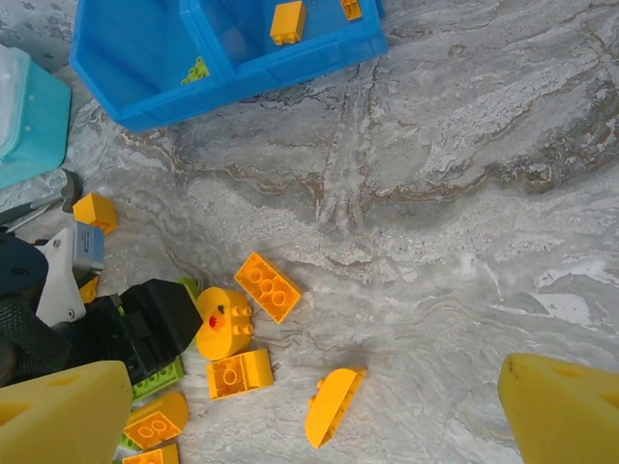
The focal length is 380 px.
- the curved orange lego at (330,405) distance from fingertips: 20.7 cm
- the small orange lego at (263,280) lateral offset: left 4.2 cm
- axial distance tip to the small orange lego at (263,280): 21.8 cm
